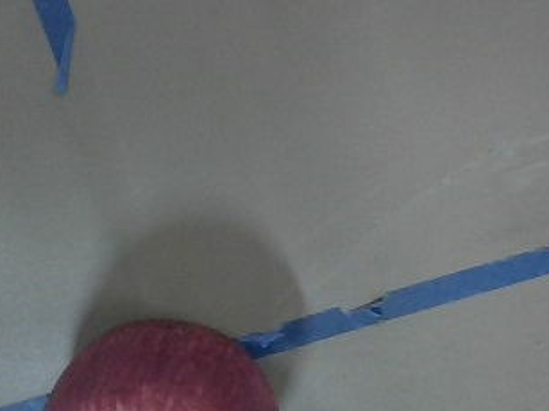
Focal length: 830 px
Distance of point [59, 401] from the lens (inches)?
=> 9.3 in, roughly.
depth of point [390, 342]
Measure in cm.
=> Estimated at 27.9 cm.
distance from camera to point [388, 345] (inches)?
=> About 11.0 in.
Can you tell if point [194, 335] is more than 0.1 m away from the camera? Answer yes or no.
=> yes
